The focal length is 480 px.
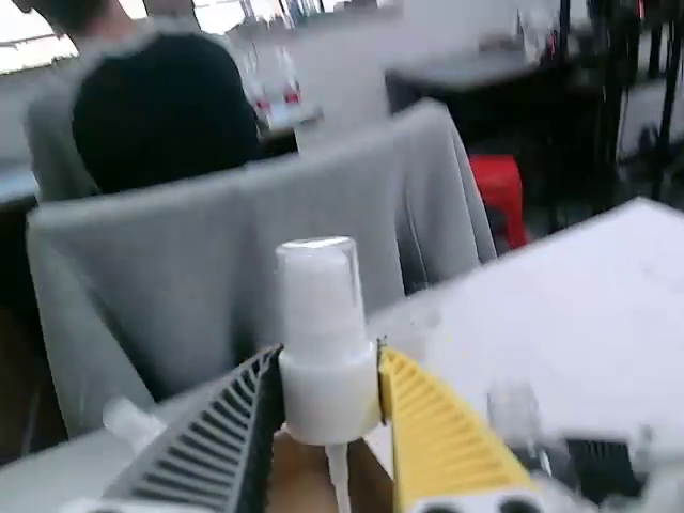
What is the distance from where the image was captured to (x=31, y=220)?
16.72 inches

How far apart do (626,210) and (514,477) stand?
2.298 ft

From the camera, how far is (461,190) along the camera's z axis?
1.883 feet

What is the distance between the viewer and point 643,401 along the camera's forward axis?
401 mm

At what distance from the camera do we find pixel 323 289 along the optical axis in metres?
0.110

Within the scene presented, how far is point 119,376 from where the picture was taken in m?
0.475

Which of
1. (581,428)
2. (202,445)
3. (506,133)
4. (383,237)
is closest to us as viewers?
(202,445)

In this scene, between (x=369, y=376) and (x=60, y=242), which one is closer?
(x=369, y=376)

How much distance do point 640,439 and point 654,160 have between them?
7.762 ft

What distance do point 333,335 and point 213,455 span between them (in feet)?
0.122

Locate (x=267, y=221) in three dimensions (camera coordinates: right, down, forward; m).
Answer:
(-0.075, -0.035, 0.474)

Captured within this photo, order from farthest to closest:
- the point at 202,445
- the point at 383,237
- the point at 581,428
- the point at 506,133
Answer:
the point at 506,133 → the point at 383,237 → the point at 581,428 → the point at 202,445

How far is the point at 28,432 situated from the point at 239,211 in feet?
3.260

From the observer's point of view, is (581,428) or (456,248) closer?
(581,428)

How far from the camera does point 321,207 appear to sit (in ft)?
1.642

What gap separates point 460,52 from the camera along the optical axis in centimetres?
259.4

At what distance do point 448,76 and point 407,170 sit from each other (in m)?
1.793

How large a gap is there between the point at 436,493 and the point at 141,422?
242mm

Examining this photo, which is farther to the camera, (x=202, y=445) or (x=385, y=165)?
(x=385, y=165)

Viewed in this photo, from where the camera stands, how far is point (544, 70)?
7.007 ft

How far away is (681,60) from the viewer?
202.8 cm

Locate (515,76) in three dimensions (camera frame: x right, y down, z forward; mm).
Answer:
(734, -772, 2067)

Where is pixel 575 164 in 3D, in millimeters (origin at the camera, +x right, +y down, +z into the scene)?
(1132, -455, 2364)
